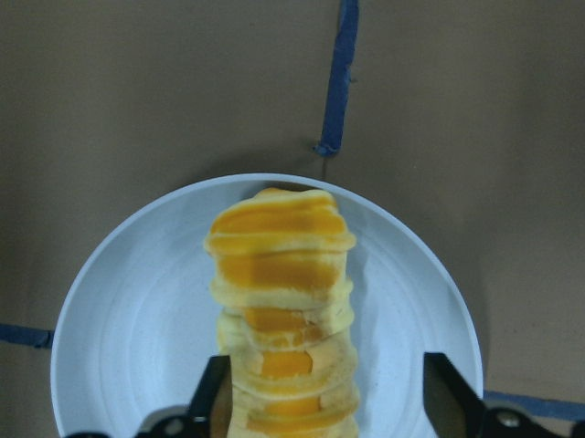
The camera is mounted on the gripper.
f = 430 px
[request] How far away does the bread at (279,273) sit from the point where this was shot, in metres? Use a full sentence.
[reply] Relative to the camera, the bread at (279,273) sits at a depth of 0.174 metres.
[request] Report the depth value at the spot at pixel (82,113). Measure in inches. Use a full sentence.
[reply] The camera sees the spot at pixel (82,113) at a depth of 8.6 inches.
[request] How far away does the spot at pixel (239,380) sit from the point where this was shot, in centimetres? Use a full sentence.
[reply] Looking through the camera, the spot at pixel (239,380) is about 17.4 centimetres away.
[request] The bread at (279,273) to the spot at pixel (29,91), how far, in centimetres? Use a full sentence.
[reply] distance from the bread at (279,273) to the spot at pixel (29,91) is roughly 16.5 centimetres
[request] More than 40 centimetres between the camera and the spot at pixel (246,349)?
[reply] No.
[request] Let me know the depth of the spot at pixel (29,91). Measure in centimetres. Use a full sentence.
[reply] Seen from the camera, the spot at pixel (29,91) lies at a depth of 21.9 centimetres.
